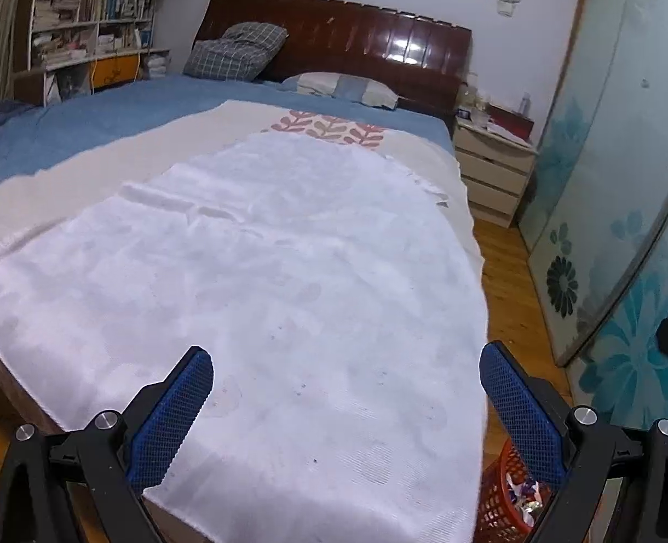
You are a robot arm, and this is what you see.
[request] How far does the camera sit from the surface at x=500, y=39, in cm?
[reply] Approx. 151.2 cm.
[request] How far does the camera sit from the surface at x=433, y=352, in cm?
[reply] Approx. 29.3 cm.
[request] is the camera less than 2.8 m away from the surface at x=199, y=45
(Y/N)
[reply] Y.
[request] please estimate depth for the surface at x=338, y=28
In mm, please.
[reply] Approx. 1657 mm.
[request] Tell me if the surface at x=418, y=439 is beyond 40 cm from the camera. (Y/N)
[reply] N.
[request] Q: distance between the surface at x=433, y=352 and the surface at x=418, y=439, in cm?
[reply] Approx. 9.3 cm.
